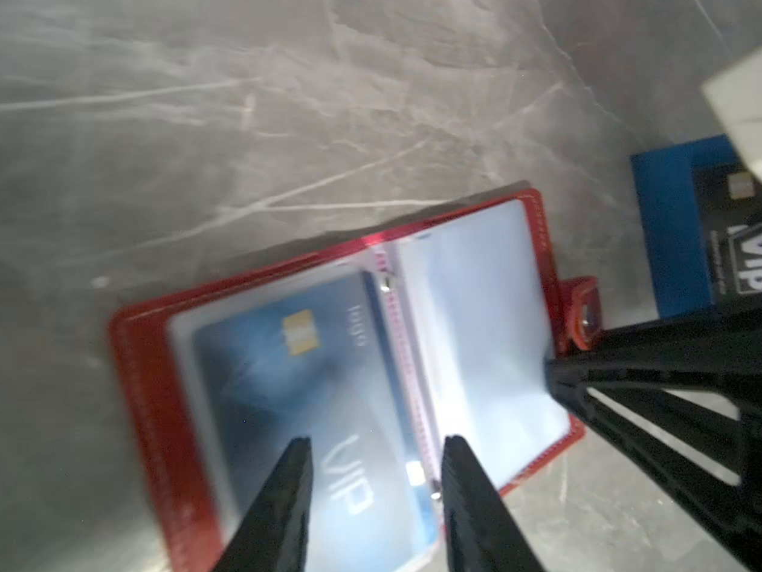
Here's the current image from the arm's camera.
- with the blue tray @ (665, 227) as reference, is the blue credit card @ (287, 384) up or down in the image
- Down
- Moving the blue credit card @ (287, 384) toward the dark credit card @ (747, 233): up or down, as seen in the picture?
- Up
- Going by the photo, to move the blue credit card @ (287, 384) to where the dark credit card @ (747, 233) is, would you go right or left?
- Right
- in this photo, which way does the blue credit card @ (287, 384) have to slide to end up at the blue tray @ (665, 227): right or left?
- Right
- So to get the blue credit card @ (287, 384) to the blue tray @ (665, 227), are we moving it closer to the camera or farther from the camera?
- Farther
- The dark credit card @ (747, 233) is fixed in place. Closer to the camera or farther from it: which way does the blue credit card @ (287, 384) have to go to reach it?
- Farther
